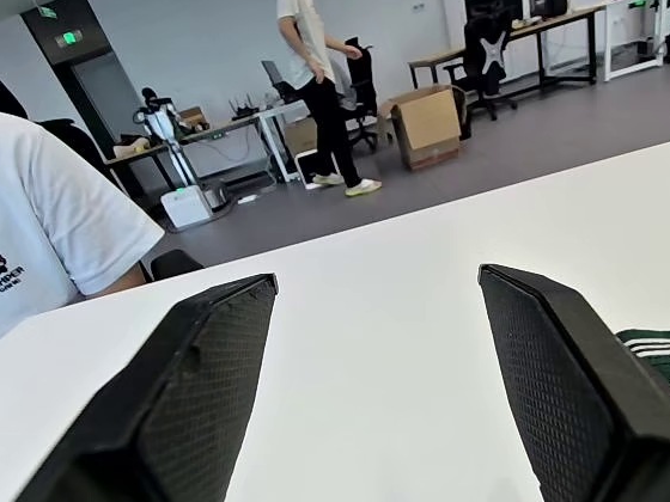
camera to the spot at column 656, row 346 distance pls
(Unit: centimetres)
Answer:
18.9
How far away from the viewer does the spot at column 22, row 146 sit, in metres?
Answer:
0.619
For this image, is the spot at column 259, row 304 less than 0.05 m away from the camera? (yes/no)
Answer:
no
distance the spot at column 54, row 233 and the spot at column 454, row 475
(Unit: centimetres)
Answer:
74.2
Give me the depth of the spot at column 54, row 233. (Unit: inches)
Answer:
26.0
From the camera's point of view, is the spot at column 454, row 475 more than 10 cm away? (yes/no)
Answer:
yes
